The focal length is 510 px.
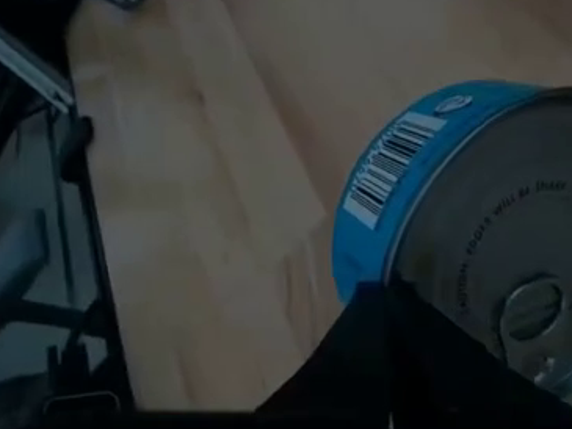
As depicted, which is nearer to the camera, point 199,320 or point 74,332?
point 199,320

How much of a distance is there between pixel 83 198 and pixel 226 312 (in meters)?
0.233

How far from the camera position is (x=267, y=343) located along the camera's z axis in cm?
25.6

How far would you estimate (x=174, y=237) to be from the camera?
0.336 m

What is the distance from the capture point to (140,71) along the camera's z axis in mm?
414

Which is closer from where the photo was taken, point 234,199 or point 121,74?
point 234,199

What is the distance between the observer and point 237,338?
0.273 meters

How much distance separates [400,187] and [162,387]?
26.0cm

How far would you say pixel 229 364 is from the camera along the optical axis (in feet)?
0.904

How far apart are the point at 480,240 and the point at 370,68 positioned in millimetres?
140

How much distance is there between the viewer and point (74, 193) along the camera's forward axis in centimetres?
47.3

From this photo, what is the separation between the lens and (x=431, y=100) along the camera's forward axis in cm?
11.9

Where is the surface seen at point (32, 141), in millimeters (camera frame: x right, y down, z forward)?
(-281, -81, 593)

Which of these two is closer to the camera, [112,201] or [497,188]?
[497,188]

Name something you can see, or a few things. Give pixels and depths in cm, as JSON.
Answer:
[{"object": "barcode", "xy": [384, 176], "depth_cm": 11.2}]

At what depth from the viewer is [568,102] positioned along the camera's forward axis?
10.8cm

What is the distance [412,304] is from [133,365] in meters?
0.300

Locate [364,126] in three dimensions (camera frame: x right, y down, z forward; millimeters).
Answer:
(36, -41, 230)
